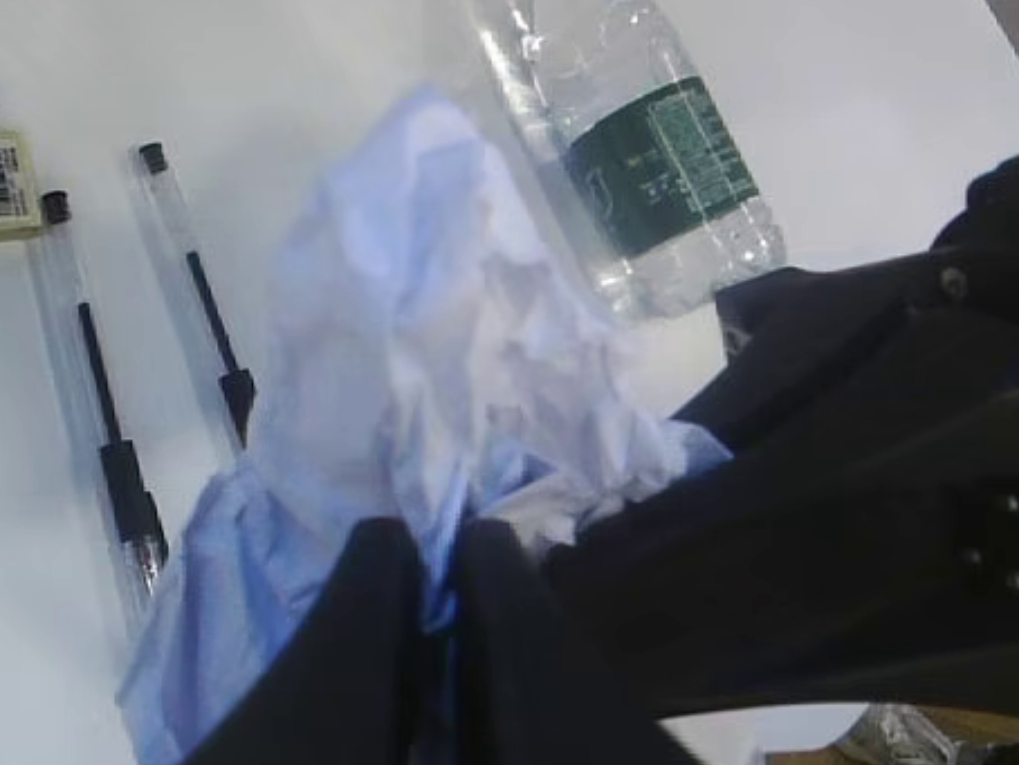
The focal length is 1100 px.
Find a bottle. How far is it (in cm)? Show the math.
Position in the image: (661, 176)
Endpoints: (557, 134), (694, 65)
Apparent size = sqrt((694 - 557)^2 + (134 - 65)^2) = 153 px
Actual size: about 6.1 cm
Distance from the camera = focal length * actual size / apparent size = 1100 * 6.1 / 153 = 43.9 cm
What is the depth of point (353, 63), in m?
0.43
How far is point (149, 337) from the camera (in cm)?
35.6
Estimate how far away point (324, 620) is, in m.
0.10
